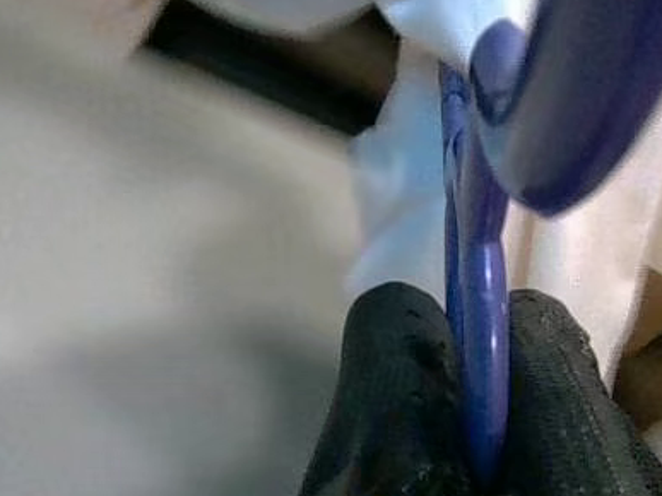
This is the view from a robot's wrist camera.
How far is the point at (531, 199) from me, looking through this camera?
0.060m
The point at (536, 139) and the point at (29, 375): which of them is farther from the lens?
The point at (29, 375)
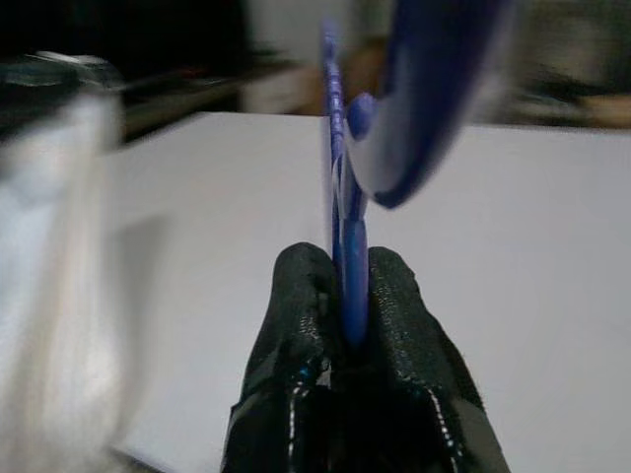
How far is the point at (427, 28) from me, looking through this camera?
0.048m
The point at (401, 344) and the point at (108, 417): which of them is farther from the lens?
The point at (108, 417)
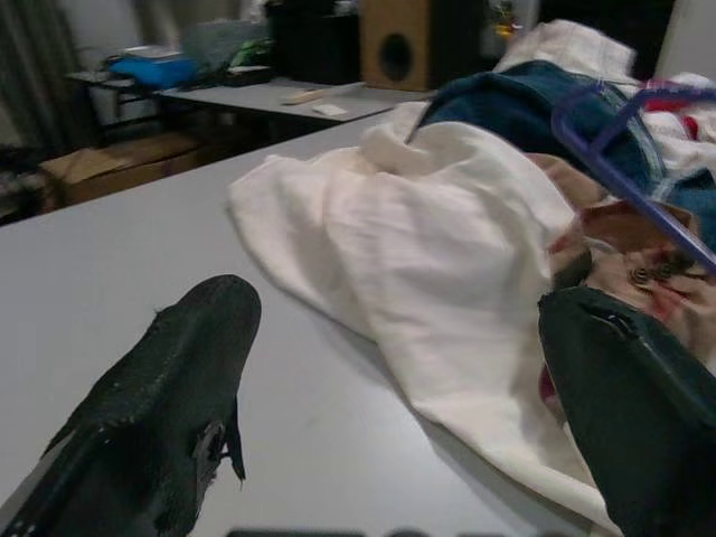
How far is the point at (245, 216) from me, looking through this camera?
0.489m
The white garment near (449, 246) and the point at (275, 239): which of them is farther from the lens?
The point at (275, 239)
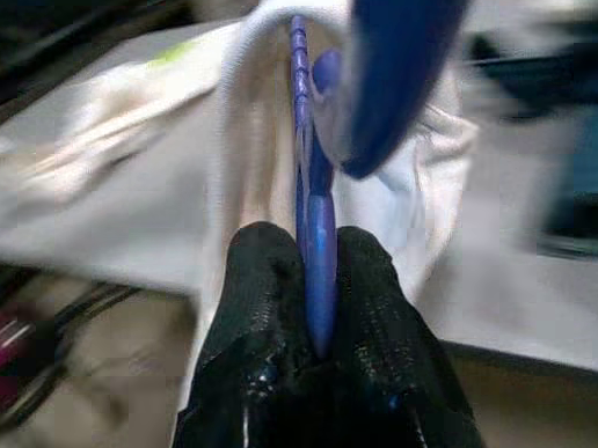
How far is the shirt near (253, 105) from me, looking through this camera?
0.130m
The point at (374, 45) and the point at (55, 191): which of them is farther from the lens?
The point at (55, 191)
